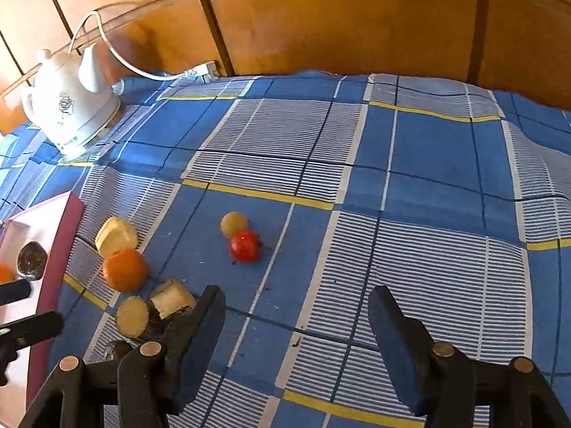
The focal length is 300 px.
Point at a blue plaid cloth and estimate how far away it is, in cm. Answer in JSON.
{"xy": [513, 224], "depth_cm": 20.8}
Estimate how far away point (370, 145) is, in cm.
28.8
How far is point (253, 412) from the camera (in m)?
0.16
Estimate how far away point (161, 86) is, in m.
0.47
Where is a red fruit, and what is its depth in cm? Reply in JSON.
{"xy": [245, 243], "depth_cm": 22.6}
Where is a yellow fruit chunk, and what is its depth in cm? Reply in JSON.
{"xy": [117, 235], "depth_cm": 24.8}
